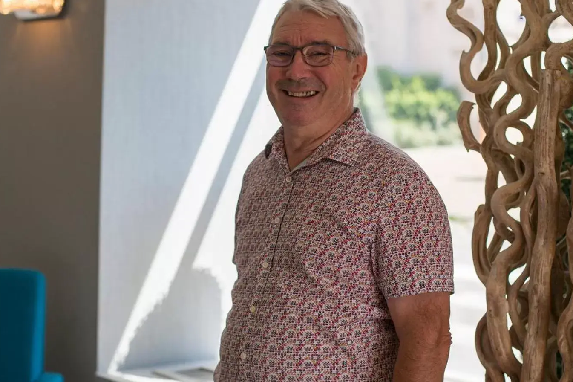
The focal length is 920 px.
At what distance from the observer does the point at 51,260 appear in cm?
356

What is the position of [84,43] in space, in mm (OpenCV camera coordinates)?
(-743, -544, 3418)

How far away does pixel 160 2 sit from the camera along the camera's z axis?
350 centimetres

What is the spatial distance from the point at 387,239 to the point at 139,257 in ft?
6.52

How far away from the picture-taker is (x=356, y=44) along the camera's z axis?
185cm

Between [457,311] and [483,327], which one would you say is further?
[457,311]

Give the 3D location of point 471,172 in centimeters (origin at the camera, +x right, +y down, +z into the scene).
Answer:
(64, -6, 321)

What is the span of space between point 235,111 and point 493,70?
1.94 meters

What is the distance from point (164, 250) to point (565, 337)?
2.09m

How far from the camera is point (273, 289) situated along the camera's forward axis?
5.73 ft

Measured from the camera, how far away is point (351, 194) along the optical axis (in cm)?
170

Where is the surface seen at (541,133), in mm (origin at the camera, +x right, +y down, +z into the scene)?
(482, -108, 1753)

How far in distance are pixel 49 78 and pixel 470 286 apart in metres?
1.77

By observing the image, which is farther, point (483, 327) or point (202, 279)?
point (202, 279)

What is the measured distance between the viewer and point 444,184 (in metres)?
3.29

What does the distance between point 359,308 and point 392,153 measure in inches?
11.8

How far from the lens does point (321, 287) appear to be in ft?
5.56

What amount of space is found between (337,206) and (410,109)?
1759 millimetres

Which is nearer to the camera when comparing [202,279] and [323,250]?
[323,250]

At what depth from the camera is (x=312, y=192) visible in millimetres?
1767

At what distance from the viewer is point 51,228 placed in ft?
11.7
